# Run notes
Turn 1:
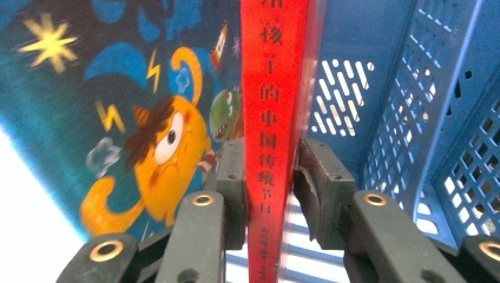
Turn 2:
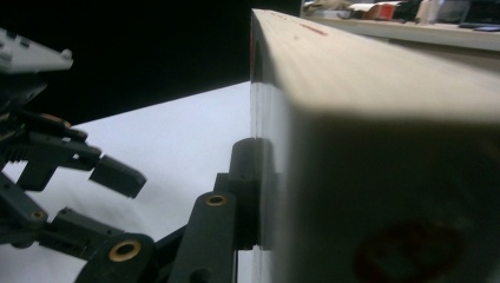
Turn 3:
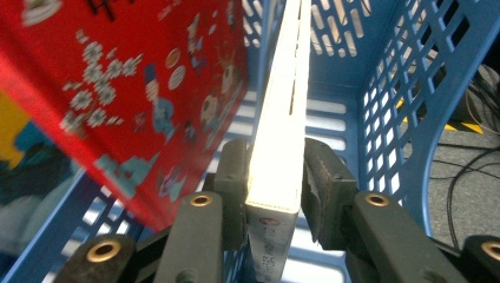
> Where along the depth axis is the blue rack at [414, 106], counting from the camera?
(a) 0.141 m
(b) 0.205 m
(a) 0.141 m
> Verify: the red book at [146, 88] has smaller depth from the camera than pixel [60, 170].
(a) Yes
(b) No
(a) Yes
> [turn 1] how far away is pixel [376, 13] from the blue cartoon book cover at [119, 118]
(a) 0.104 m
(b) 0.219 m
(b) 0.219 m
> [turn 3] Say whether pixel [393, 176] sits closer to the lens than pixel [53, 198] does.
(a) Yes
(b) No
(a) Yes
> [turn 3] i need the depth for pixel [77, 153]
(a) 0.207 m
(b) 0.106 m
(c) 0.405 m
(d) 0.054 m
(b) 0.106 m
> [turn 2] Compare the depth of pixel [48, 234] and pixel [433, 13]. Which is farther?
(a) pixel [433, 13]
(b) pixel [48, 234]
(a) pixel [433, 13]
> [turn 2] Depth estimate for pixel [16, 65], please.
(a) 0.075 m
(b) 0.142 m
(b) 0.142 m
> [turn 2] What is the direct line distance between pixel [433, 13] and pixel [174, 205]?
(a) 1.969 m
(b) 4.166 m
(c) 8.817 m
(a) 1.969 m
